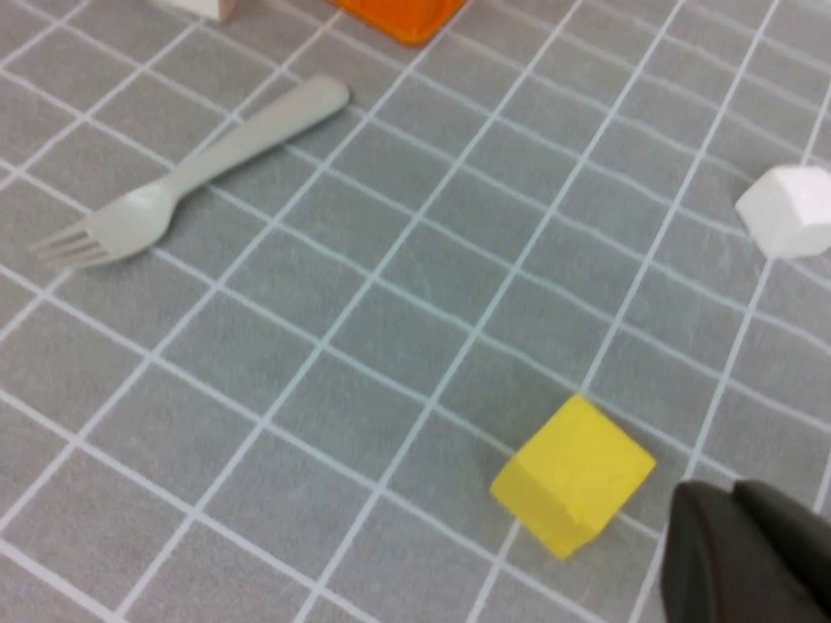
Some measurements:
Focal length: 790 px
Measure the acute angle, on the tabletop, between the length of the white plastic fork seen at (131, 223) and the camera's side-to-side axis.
47°

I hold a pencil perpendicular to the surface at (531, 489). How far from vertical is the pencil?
89°

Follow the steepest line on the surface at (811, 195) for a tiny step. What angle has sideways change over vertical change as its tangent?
85°

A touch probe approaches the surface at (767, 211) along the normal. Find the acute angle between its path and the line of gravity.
84°

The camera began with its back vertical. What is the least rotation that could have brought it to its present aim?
56°

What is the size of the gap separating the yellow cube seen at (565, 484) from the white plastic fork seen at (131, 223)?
15.1 cm

